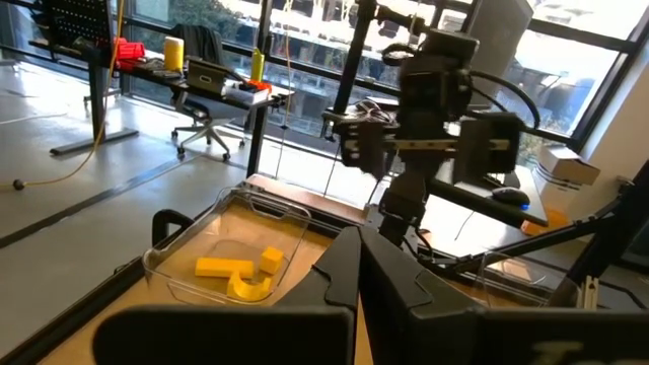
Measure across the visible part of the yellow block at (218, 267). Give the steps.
Physical span ≈ 9.4 cm
Edges: (196, 266), (253, 269)
Span in the image = √((253 − 196)² + (269 − 266)²) = 57 px
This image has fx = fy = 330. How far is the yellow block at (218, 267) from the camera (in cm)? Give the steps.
Depth = focal length × physical span ÷ span in the image = 330 × 9.4 ÷ 57 = 54.4 cm
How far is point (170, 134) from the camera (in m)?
3.288
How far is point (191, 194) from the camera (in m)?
2.426
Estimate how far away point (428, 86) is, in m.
0.364
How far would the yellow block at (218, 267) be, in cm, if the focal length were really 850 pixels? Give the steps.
Depth = focal length × physical span ÷ span in the image = 850 × 9.4 ÷ 57 = 140.2 cm
